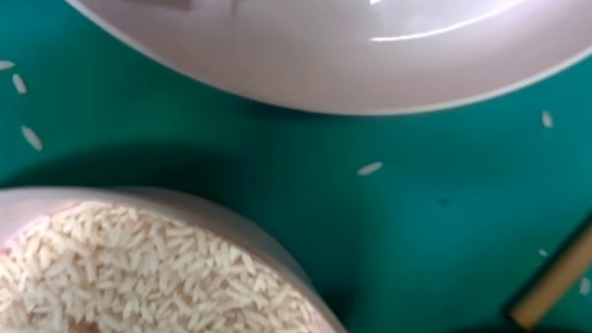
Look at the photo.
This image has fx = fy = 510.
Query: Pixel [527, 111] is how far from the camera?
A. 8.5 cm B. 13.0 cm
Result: B
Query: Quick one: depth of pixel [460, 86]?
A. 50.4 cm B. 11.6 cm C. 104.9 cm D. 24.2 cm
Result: B
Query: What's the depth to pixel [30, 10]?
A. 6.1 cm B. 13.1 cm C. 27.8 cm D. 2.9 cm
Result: B
